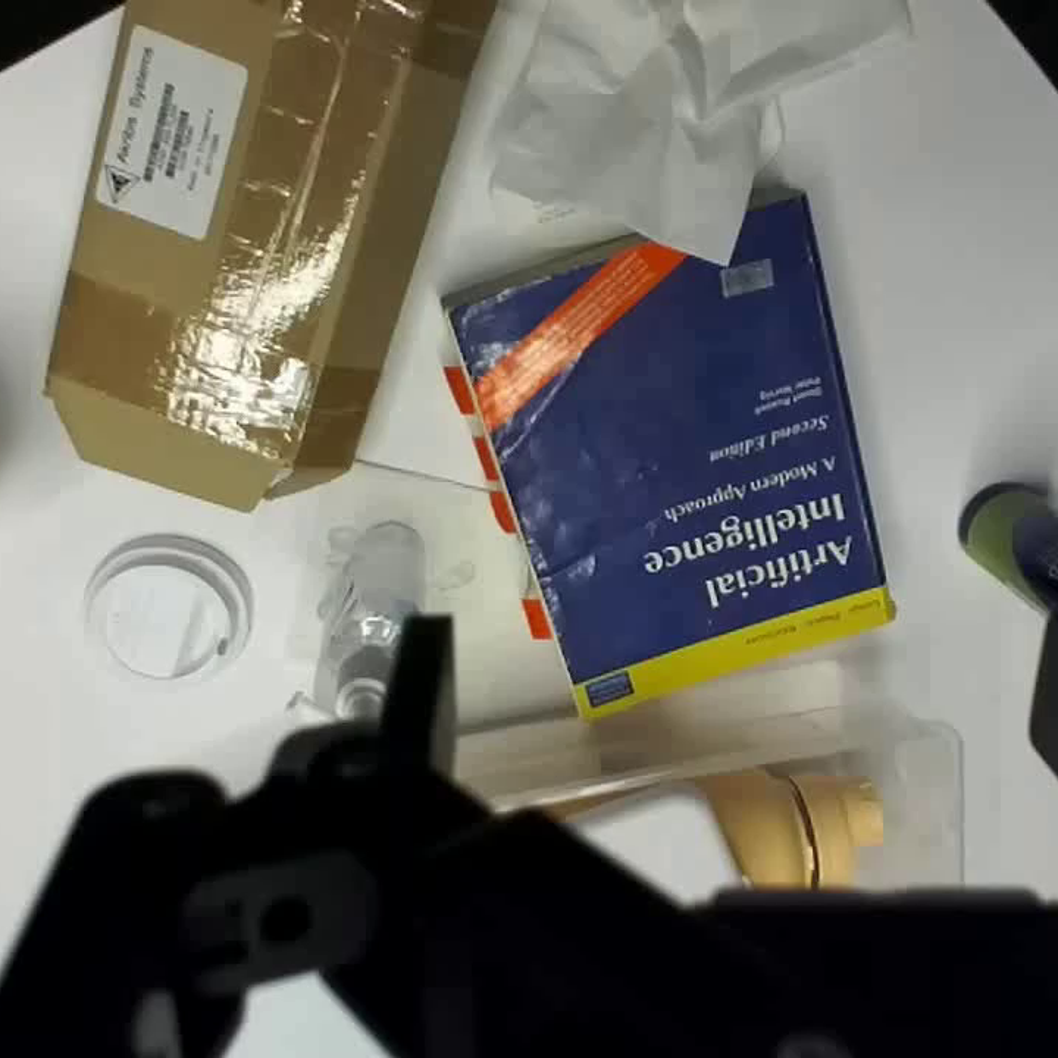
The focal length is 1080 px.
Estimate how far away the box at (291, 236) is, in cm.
47.3
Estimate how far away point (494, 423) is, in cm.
53.5
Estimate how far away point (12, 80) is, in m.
0.498
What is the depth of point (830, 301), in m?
0.578
